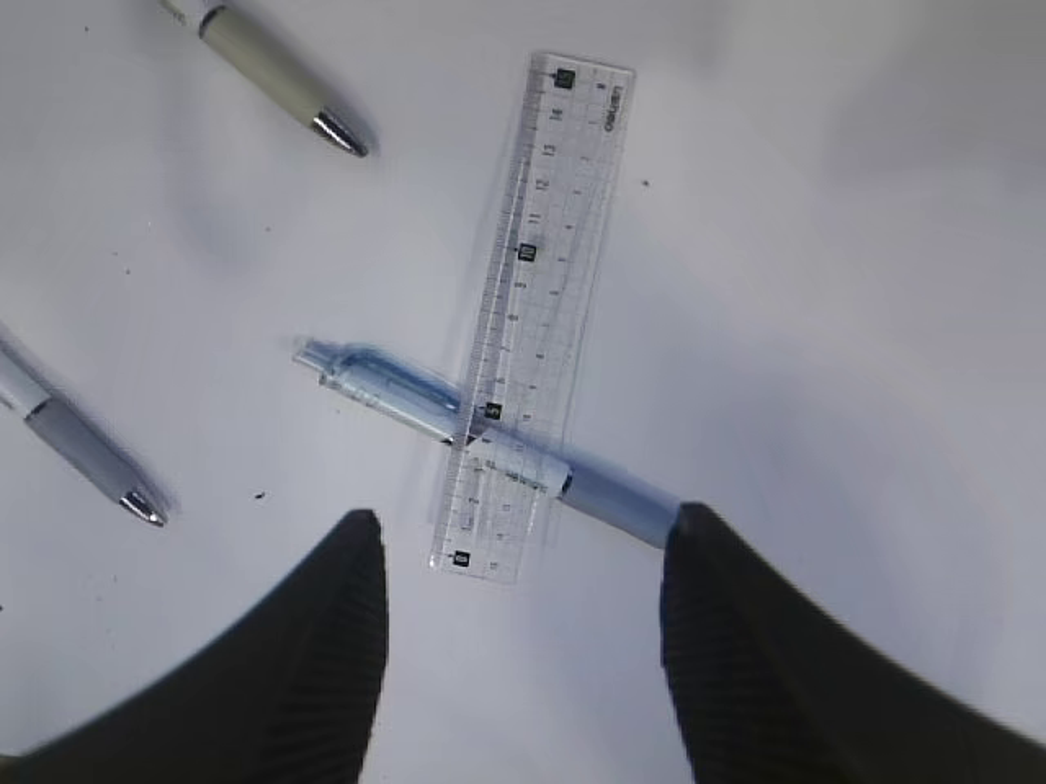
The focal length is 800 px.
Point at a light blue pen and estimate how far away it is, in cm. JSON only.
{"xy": [412, 396], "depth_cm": 25.2}
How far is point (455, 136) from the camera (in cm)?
23.5
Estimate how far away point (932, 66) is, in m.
0.216
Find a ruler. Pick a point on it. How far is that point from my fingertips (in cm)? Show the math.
Where the fingertips would meet: pixel (518, 528), depth ≈ 12.1 cm
Ruler: pixel (567, 147), depth ≈ 23.2 cm
Ahead = object depth - fingertip depth = 23.2 - 12.1 = 11.1 cm
Right of the fingertips ≈ 1.3 cm
Down from the fingertips ≈ -8.7 cm
Straight-line distance = √(ahead² + right² + down²) = √(11.1² + 1.3² + (-8.7)²) = 14.2 cm
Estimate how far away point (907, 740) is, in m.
0.064
